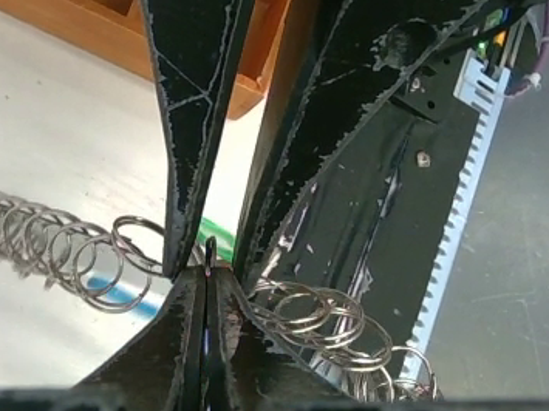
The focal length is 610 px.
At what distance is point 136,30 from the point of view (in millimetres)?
320

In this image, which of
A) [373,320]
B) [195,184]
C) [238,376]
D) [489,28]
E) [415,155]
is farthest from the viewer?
[489,28]

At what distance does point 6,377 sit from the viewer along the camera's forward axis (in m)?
0.311

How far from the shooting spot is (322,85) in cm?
9.9

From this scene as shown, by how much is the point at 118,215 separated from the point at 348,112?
268mm

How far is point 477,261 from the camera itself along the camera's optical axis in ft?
1.478

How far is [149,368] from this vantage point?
83 millimetres

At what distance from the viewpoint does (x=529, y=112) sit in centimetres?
49.7

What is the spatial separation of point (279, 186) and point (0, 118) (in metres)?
0.269

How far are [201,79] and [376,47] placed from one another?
0.029 meters

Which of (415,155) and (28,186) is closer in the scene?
(28,186)

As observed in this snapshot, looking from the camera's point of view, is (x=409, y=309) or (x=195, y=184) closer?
(x=195, y=184)

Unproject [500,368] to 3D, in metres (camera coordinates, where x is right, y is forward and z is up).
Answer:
(0.158, 0.443, -0.115)

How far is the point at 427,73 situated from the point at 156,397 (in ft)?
1.359

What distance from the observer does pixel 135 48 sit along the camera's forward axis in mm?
336

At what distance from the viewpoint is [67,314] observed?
1.078ft

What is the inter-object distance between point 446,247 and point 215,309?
35.6 cm

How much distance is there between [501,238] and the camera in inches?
18.25

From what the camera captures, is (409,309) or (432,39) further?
(409,309)

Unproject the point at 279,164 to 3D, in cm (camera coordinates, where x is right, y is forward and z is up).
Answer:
(0.1, 11.3, 0.8)

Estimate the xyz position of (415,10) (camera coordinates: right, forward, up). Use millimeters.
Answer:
(19, 83, 26)

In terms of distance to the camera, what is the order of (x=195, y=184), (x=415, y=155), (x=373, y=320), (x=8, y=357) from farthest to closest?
(x=415, y=155), (x=373, y=320), (x=8, y=357), (x=195, y=184)

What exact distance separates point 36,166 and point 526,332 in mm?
361
